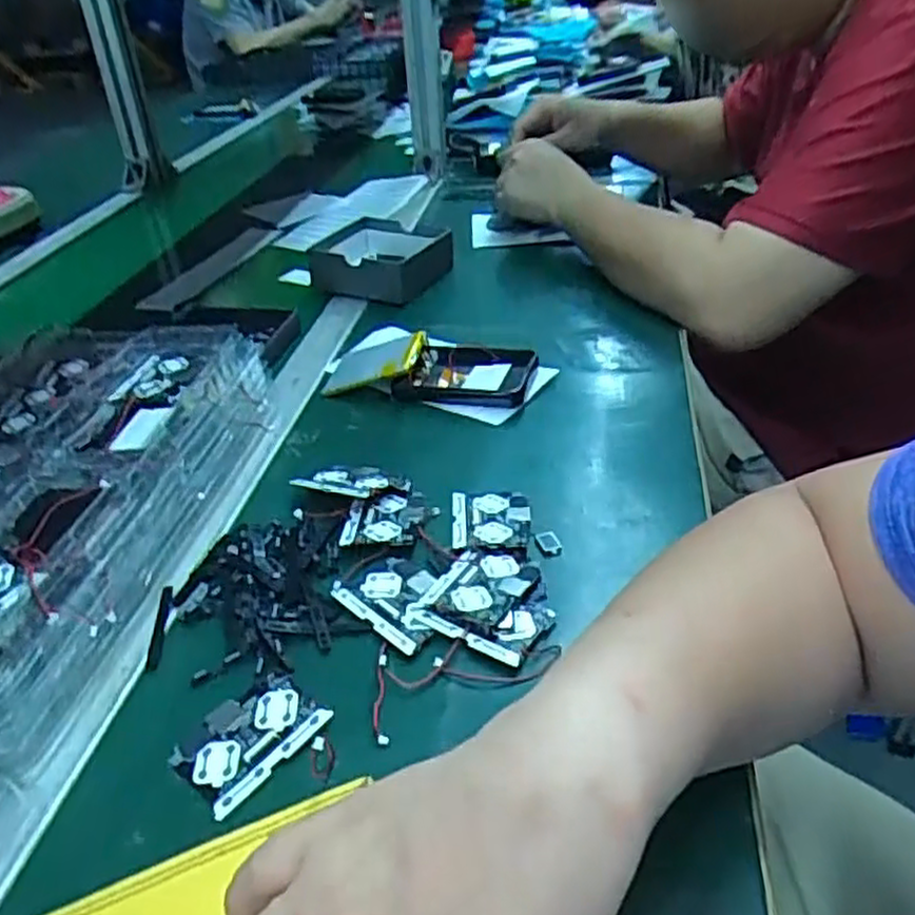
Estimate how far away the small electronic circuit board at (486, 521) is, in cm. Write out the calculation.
Opposite edges: (451, 521), (531, 521)
Physical span ~ 4.9 cm
Span in pixels = 531 - 451 = 80 px
Focal length ~ 800 px
Distance from the camera = focal length * physical span / span in pixels = 800 * 4.9 / 80 = 49.0 cm
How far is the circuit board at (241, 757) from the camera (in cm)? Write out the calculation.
Opposite edges: (213, 818), (332, 710)
Physical span ~ 7.5 cm
Span in pixels = sqrt((332 - 213)**2 + (818 - 710)**2) = 161 px
Distance from the camera = focal length * physical span / span in pixels = 800 * 7.5 / 161 = 37.3 cm
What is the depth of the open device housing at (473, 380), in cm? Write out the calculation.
Opposite edges: (393, 379), (528, 386)
Physical span ~ 10.7 cm
Span in pixels = sqrt((528 - 393)**2 + (386 - 379)**2) = 135 px
Distance from the camera = focal length * physical span / span in pixels = 800 * 10.7 / 135 = 63.4 cm
